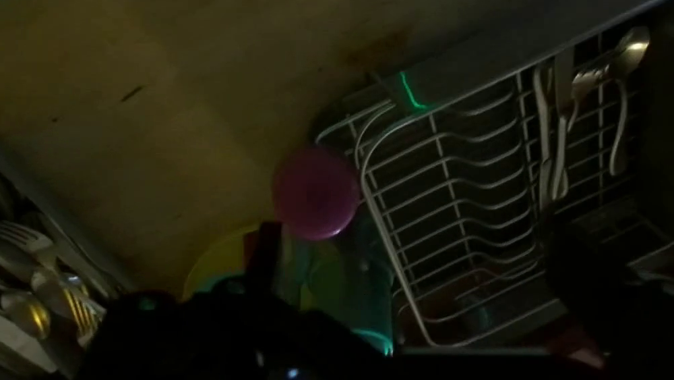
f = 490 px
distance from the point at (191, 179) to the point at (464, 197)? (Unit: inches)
11.1
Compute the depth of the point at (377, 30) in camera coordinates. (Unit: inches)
17.4
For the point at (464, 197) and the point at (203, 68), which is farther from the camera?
point at (464, 197)
